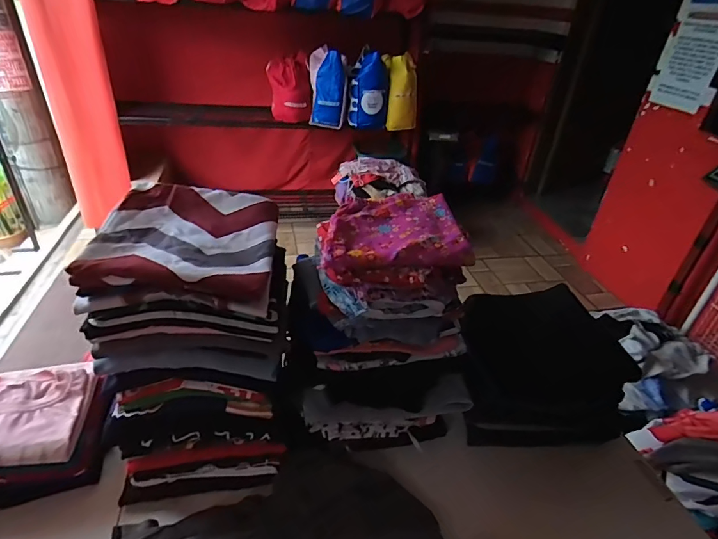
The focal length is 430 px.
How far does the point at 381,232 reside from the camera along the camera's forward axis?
612 millimetres

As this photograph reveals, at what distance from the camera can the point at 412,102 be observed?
2.582 meters

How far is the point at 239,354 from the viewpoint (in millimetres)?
575

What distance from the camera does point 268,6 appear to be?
7.505 feet

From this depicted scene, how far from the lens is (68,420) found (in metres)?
0.678

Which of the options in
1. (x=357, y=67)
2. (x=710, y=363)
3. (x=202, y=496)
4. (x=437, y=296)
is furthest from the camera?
(x=357, y=67)

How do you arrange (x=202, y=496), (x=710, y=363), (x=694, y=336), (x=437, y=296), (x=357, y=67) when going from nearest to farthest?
(x=437, y=296)
(x=202, y=496)
(x=710, y=363)
(x=694, y=336)
(x=357, y=67)

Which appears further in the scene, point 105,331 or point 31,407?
point 31,407

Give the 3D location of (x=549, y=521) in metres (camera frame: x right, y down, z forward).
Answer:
(0.331, 0.438, 0.747)

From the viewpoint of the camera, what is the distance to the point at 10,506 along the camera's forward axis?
25.79 inches

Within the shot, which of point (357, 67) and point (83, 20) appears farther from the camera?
point (357, 67)

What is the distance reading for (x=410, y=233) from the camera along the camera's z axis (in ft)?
1.987

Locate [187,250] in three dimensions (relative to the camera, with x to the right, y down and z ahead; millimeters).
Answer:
(-212, -23, 532)

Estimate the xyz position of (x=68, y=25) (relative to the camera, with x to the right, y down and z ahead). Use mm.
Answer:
(-1469, -1233, 2176)

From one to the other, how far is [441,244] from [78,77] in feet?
8.351

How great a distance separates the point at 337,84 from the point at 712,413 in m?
2.233

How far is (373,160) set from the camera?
2.575 meters

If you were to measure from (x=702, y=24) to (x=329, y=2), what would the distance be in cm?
177.7

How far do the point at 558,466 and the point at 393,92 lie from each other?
2292mm

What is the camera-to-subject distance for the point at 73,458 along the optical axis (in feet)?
2.162

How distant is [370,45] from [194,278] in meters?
2.550

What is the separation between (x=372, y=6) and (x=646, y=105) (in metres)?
1.588
